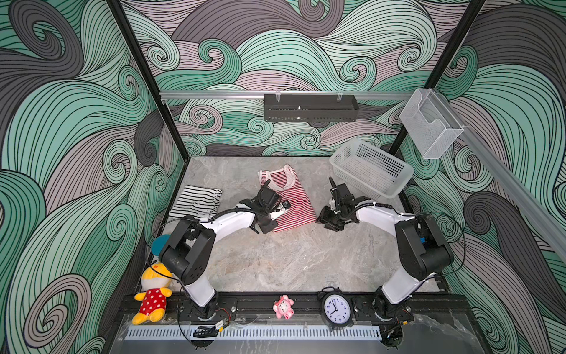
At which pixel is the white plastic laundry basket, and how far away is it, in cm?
(374, 169), 116.7 cm
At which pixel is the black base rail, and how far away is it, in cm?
(230, 307), 74.7 cm
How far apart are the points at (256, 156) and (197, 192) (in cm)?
38.4
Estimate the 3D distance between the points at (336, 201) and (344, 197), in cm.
3.3
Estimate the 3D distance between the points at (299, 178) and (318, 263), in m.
0.436
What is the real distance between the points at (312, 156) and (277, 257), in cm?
60.6
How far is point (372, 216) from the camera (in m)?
0.611
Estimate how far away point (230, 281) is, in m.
0.814
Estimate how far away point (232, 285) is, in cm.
80.4
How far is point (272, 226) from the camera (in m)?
0.816
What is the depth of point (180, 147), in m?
1.194
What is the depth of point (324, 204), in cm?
103.5
